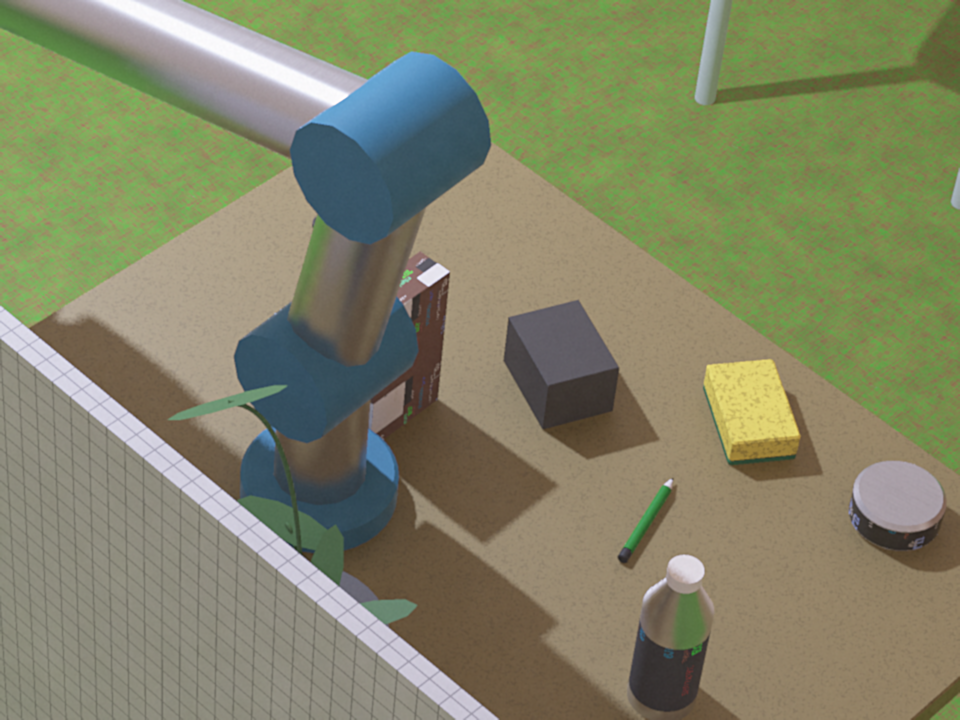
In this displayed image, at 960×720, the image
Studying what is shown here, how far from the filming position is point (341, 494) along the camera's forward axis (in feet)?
8.763

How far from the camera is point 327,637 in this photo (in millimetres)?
2010

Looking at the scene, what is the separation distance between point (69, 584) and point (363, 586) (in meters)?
0.312

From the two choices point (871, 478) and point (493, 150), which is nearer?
point (871, 478)

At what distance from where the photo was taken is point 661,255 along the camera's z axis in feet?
12.822

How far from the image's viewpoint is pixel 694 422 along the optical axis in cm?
282.4

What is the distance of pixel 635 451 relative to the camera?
2.793 metres

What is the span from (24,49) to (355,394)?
1680 mm

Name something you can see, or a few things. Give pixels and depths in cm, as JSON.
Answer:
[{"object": "pen", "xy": [645, 522], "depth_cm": 272.1}, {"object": "bottle", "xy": [671, 643], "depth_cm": 250.3}]

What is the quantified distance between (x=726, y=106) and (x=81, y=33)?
1.753m

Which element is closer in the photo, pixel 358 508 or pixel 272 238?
pixel 358 508

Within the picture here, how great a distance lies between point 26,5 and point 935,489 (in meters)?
0.919

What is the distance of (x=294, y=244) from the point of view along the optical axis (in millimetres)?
2946

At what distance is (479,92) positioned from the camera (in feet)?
13.452

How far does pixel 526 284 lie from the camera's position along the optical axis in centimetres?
293.2

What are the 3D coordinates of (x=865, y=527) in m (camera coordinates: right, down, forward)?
(0.348, 0.151, 2.727)

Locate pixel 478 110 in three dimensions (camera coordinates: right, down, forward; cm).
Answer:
(-0.1, -19.5, 236.1)

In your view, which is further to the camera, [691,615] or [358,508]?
[358,508]
